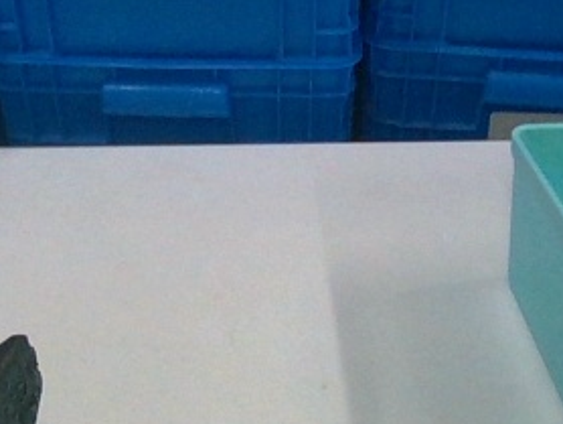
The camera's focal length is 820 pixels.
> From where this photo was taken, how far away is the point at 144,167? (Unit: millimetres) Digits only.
625
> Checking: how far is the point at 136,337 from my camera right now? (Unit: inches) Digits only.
18.5
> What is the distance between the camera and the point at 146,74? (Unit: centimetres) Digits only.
66.9
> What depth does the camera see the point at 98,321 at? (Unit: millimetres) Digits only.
484
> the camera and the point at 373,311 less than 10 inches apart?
No.
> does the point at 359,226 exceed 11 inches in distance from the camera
Yes.
